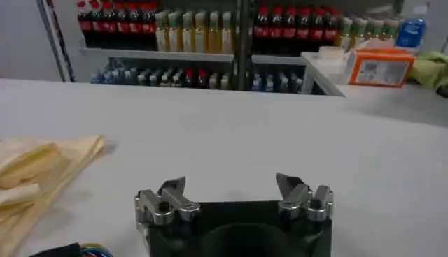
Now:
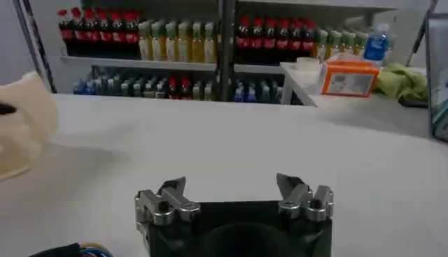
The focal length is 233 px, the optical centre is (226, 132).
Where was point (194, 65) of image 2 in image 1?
[210, 56]
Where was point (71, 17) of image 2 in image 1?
[90, 9]
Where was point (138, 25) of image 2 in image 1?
[155, 15]
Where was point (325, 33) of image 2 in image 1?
[350, 21]
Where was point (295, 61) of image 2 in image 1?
[317, 50]
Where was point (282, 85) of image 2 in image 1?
[302, 77]
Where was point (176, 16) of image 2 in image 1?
[192, 6]
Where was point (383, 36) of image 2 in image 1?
[420, 20]
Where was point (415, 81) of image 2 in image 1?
out of view
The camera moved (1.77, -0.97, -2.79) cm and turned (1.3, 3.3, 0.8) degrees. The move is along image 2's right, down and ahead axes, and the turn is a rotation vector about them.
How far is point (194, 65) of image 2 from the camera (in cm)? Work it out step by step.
Match in image 1: (210, 56)
Lens distortion: small
With the camera's turn undone = (210, 56) rotated by (-1.3, -3.3, -0.8) degrees = (196, 62)
Shift in y = 62 - 65 = -3 px, too small to triangulate
Estimated depth ≈ 128.0 cm
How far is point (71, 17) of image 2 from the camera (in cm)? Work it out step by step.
Match in image 1: (90, 9)
Lens distortion: small
With the camera's turn undone = (90, 9) rotated by (-1.3, -3.3, -0.8) degrees = (71, 13)
Shift in y = 13 - 17 = -4 px, too small to triangulate
Estimated depth ≈ 124.4 cm
